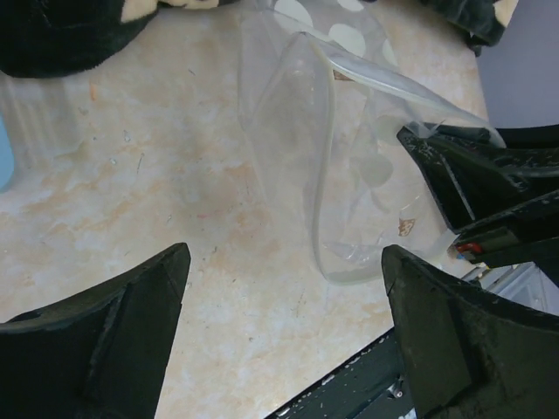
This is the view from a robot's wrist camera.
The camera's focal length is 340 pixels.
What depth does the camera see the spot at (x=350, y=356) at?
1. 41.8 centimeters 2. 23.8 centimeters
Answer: 1
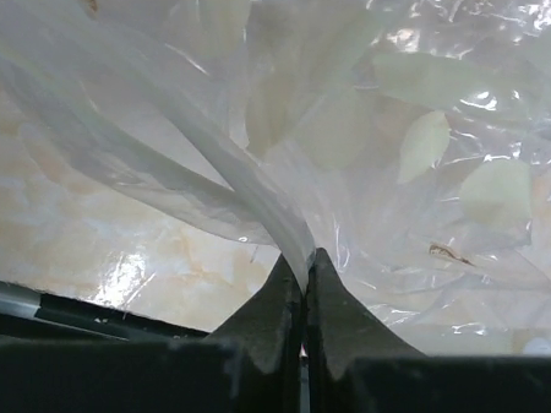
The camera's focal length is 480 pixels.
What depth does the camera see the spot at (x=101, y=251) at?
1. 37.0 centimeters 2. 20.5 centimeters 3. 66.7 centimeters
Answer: 2
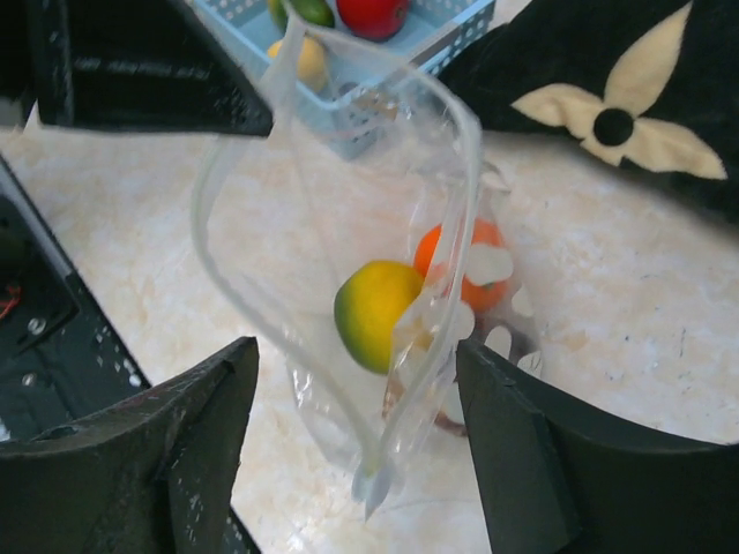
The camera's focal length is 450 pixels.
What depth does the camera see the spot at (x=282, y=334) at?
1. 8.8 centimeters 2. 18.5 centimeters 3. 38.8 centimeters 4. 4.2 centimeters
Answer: 3
